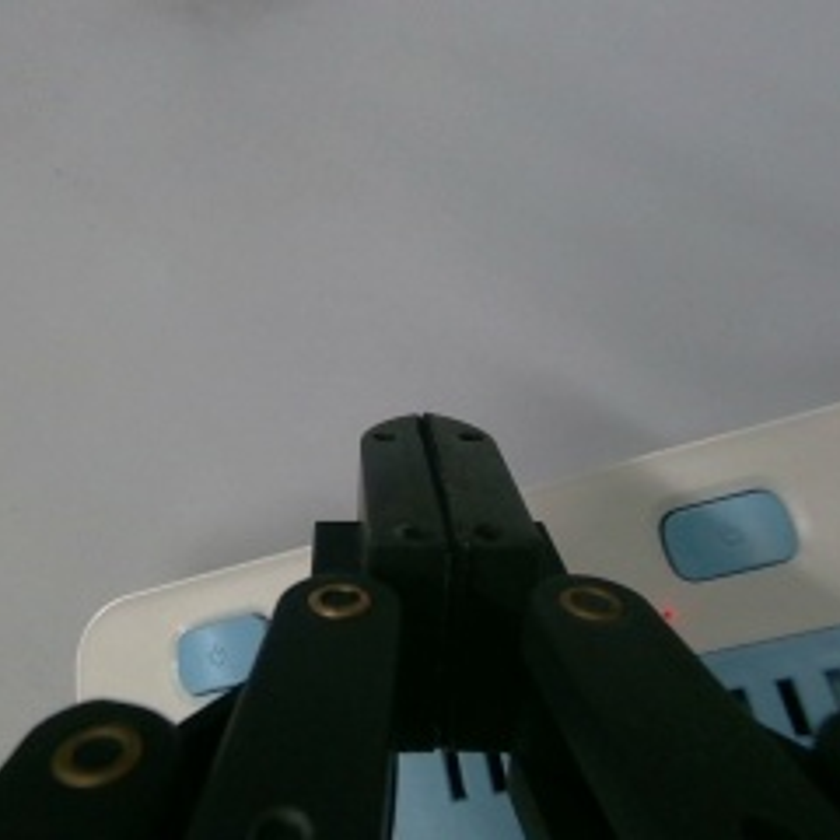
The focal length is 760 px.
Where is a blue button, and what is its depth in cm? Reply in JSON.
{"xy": [726, 533], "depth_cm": 11.0}
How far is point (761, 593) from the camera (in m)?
0.106
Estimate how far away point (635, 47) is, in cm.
17.4
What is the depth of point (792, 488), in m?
0.109
